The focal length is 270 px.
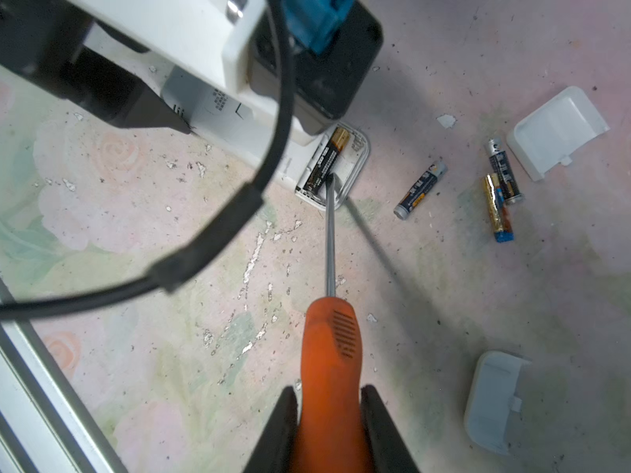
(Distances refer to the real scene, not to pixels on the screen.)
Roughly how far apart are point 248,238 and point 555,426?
23.4cm

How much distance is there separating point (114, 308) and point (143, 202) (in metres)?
0.07

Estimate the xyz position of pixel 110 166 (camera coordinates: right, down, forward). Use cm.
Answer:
(-14.2, -4.5, 19.3)

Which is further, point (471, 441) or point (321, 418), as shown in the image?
point (471, 441)

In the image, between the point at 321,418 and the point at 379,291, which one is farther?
the point at 379,291

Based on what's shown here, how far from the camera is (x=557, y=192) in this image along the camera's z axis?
0.588ft

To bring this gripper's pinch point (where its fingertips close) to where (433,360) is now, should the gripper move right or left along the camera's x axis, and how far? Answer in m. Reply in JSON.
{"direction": "right", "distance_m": 0.076}

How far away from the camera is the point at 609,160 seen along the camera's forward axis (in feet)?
0.59

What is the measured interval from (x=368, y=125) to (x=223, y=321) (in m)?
0.16

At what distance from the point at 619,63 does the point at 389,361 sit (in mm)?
255

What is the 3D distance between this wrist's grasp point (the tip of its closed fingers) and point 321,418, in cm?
2.4

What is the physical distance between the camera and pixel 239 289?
0.593 feet

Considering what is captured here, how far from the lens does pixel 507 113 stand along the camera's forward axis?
0.19 m

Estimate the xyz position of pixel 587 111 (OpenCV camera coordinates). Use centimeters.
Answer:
(17.9, -7.8, 17.3)

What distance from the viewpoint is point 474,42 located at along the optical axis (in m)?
0.19

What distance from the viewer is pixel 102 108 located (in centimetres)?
11.0

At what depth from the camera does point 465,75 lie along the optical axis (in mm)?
189

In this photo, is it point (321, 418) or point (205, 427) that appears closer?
point (321, 418)

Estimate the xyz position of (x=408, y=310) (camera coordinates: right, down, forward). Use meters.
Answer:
(0.063, 0.047, 0.175)

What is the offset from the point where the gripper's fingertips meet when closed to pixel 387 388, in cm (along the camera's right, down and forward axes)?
(4.6, 4.0, 7.9)

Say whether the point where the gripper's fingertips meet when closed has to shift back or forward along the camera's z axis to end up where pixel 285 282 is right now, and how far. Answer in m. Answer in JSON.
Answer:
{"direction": "forward", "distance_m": 0.088}

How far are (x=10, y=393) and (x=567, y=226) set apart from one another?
1.282 ft

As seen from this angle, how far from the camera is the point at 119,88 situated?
111 mm

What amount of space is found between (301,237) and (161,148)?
0.375ft

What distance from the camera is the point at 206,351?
0.585ft
